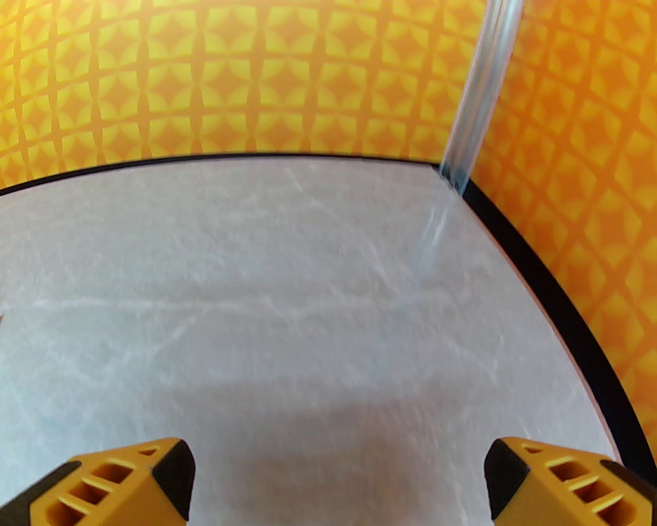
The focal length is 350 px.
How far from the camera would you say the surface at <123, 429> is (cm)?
15.9 cm.

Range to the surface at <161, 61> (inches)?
12.4 in.

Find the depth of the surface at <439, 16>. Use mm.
337 mm.

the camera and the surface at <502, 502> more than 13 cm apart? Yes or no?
No.

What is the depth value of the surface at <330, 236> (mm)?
314 mm.

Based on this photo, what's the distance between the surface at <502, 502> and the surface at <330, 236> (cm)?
26.8 cm.

